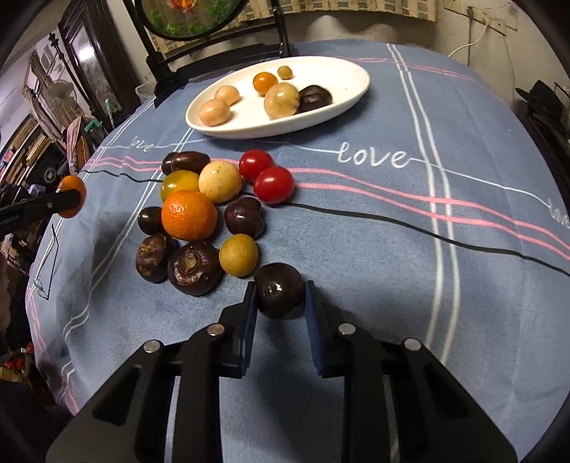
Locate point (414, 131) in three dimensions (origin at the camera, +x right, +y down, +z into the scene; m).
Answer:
(0.136, -0.104, 0.177)

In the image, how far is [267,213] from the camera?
0.566 feet

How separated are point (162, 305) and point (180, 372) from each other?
102 millimetres

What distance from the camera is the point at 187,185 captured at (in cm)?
17.8

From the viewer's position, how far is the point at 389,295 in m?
0.12

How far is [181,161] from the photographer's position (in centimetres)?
18.7

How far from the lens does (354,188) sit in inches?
6.40

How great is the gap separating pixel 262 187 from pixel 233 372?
0.13 meters

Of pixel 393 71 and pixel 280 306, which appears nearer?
pixel 280 306

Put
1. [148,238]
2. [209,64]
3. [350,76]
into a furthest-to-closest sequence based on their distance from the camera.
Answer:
[209,64], [350,76], [148,238]

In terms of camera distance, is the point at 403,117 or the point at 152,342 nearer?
the point at 152,342

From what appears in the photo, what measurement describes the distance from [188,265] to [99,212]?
9.32 inches

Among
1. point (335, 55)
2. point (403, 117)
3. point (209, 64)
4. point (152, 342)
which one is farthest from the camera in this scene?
point (209, 64)

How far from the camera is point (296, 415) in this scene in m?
0.09

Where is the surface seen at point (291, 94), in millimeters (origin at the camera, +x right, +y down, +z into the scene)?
(10, -143, 194)

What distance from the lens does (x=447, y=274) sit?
10.9 centimetres

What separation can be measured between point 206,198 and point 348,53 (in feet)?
1.39

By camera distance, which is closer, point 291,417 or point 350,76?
point 291,417

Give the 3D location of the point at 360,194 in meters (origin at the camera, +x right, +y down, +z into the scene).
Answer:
(0.060, -0.029, 0.158)

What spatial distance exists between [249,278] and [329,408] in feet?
0.33

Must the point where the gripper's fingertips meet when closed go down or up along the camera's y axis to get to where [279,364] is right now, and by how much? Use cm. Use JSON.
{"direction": "down", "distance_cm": 4.0}

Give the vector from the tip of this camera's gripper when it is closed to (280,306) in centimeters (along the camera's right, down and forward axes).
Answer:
(-0.2, 0.2, -1.8)

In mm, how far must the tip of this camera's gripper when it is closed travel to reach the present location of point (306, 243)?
39

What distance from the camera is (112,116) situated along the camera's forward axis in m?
1.14

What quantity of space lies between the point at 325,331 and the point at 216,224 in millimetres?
132

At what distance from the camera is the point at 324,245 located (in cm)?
14.6

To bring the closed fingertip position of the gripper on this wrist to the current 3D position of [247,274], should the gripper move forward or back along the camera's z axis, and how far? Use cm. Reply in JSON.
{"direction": "forward", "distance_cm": 2.0}
